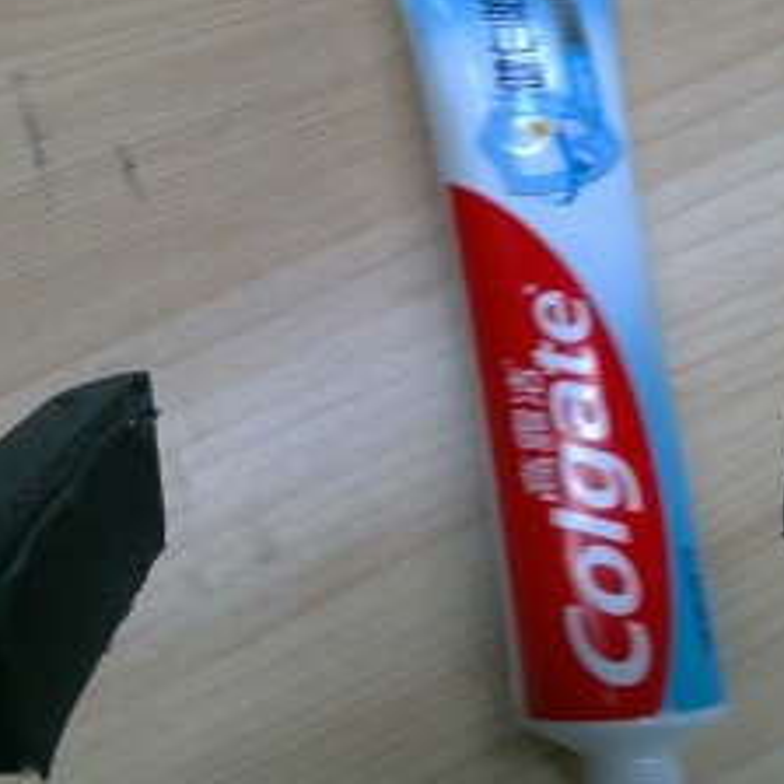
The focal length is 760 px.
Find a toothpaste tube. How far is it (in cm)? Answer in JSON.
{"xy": [505, 5], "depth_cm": 17.8}
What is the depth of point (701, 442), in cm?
17.0
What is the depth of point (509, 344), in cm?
14.8
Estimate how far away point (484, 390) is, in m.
0.15
